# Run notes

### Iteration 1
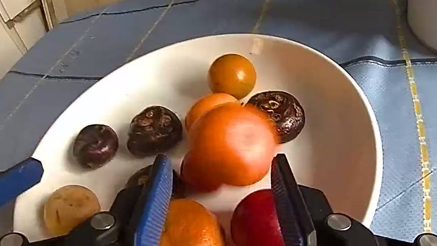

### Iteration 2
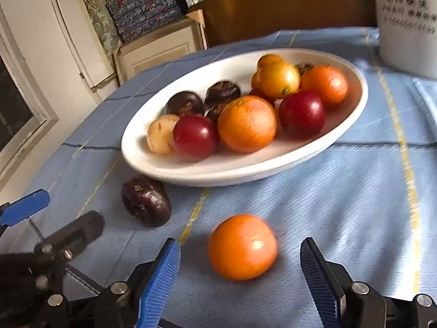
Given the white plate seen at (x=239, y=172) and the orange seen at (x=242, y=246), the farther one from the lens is the white plate.
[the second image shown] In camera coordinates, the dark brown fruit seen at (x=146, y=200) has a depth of 158mm.
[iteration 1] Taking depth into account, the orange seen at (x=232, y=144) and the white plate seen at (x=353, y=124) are 75mm apart.
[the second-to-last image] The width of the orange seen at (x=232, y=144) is 52mm.
